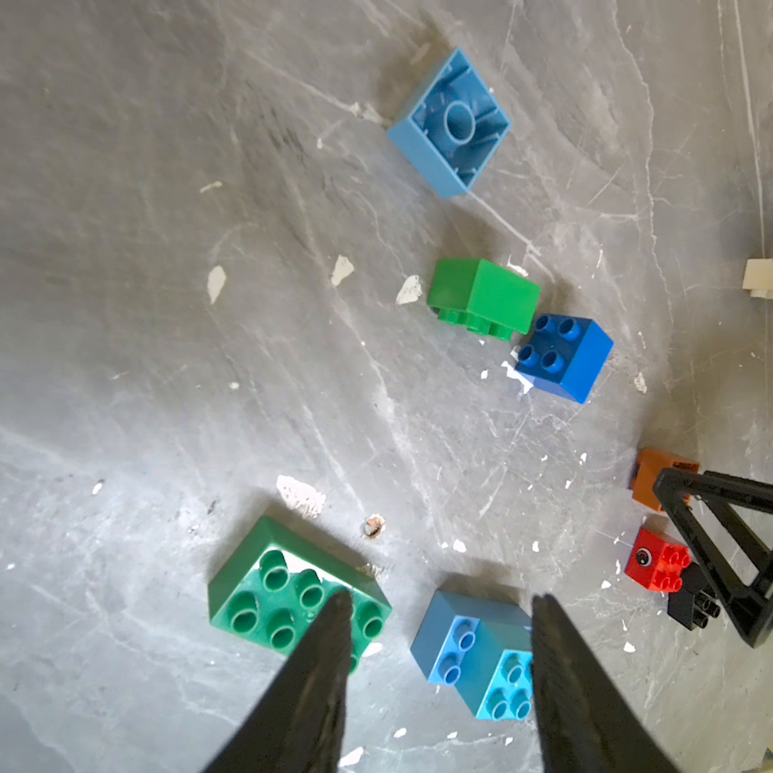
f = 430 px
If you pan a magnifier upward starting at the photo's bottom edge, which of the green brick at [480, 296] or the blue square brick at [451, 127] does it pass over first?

the green brick

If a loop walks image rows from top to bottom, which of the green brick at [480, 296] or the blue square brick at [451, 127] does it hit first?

the blue square brick

